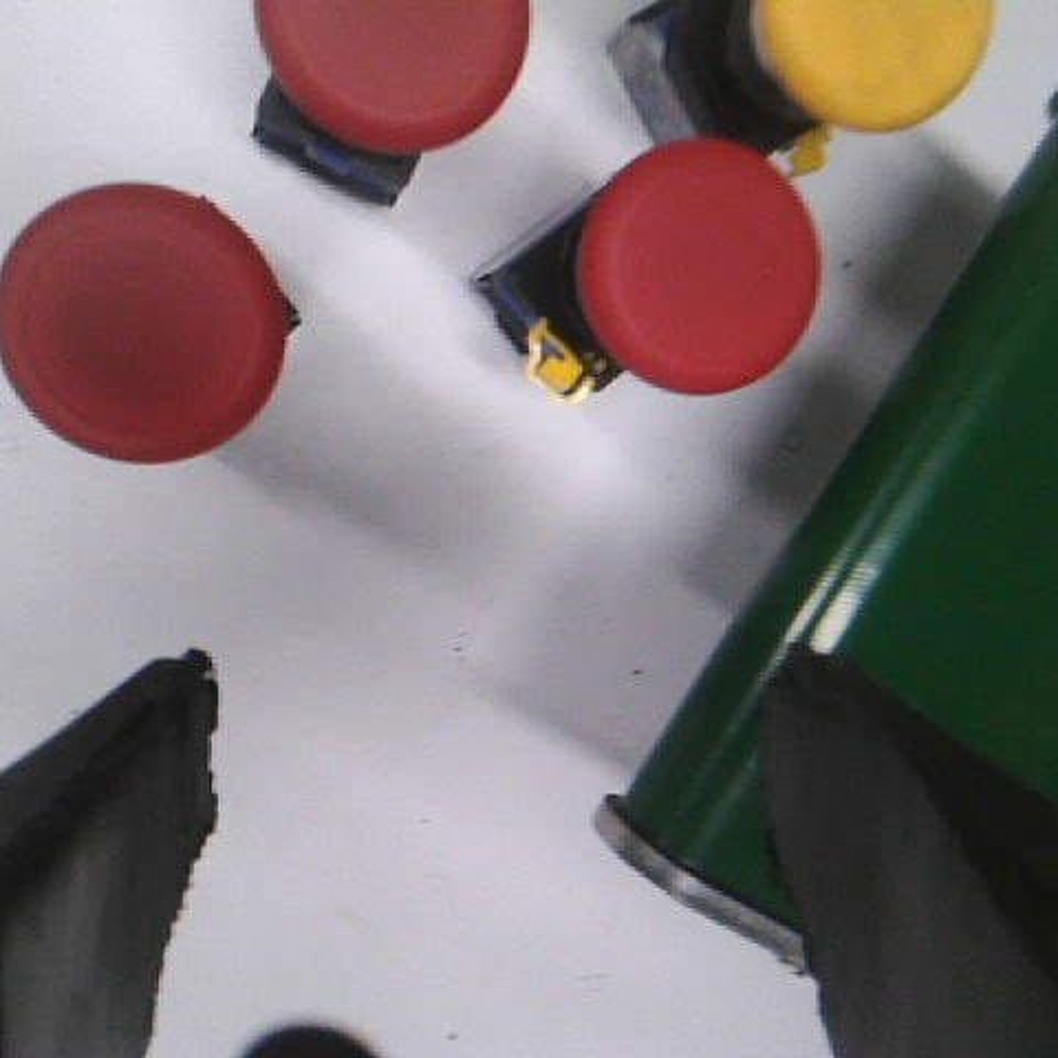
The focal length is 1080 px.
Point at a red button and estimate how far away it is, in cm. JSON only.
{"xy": [137, 307], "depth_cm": 14.9}
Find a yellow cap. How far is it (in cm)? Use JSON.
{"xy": [862, 65], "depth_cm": 16.4}
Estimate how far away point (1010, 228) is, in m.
0.189
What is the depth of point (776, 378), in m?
0.248
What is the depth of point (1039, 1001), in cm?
5.7
